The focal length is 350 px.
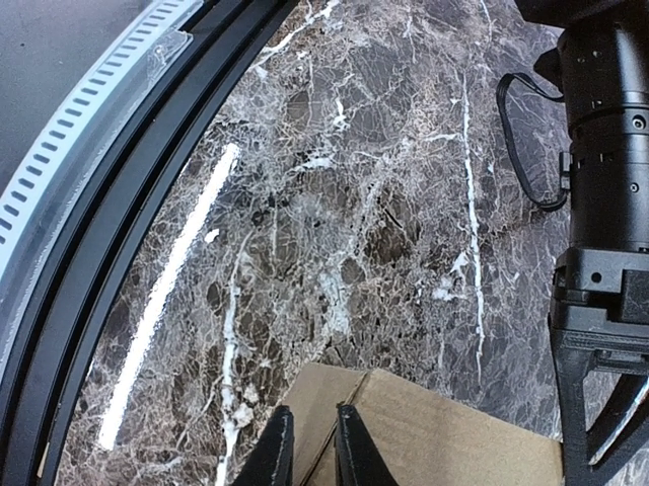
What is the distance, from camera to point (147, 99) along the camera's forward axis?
22.4 cm

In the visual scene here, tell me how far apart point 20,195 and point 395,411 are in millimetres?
264

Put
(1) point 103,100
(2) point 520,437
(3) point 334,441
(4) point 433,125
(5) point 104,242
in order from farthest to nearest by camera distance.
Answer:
(4) point 433,125 > (1) point 103,100 > (5) point 104,242 > (2) point 520,437 > (3) point 334,441

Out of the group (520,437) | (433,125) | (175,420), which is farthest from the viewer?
(433,125)

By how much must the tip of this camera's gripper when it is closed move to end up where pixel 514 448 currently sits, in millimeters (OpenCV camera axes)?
(76, 27, 9)

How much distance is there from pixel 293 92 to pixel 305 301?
6.20 inches

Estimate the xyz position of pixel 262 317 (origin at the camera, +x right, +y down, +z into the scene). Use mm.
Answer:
(-31, 43, 199)

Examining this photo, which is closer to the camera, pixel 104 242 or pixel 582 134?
pixel 582 134

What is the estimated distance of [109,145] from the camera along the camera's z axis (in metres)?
0.21

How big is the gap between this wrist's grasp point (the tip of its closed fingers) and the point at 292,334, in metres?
0.11

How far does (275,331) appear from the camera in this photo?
19.9 cm

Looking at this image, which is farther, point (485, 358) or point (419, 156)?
point (419, 156)

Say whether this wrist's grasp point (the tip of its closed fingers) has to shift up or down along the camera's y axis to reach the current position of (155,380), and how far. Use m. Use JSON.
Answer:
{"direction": "down", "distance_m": 0.027}

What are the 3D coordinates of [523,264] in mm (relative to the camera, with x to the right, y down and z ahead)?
(169, 17, 246)

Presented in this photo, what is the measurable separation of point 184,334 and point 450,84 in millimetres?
306

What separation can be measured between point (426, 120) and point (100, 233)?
0.26 meters

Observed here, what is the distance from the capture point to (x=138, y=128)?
0.22 m

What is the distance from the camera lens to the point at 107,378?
0.559 ft

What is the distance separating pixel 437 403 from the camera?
0.329 ft

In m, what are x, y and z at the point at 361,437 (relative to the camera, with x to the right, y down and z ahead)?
(0.010, 0.044, 0.069)

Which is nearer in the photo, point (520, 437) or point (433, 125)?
point (520, 437)

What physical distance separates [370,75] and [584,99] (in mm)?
196

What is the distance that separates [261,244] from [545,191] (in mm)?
262

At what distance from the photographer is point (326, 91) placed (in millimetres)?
256

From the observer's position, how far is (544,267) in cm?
25.0

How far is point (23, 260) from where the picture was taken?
0.17 m

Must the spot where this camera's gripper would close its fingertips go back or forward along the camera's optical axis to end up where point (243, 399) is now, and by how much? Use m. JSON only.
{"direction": "forward", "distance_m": 0.090}
